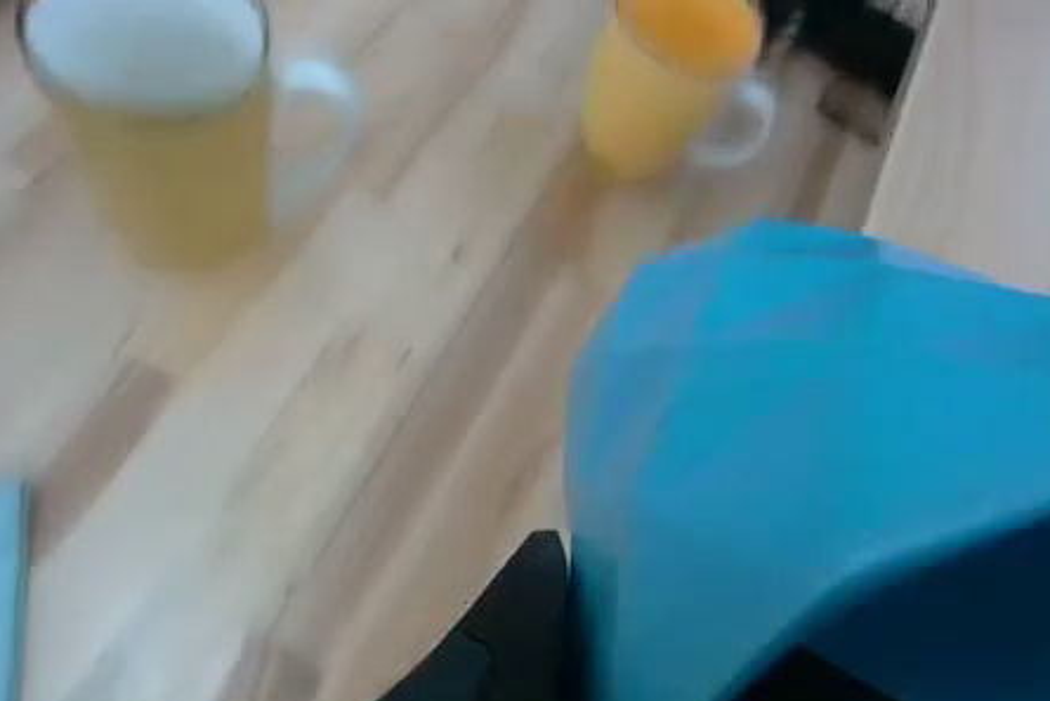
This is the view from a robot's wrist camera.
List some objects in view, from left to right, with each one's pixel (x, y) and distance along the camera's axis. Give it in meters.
- yellow mug: [163, 107], 0.296 m
- yellow mug: [647, 109], 0.436 m

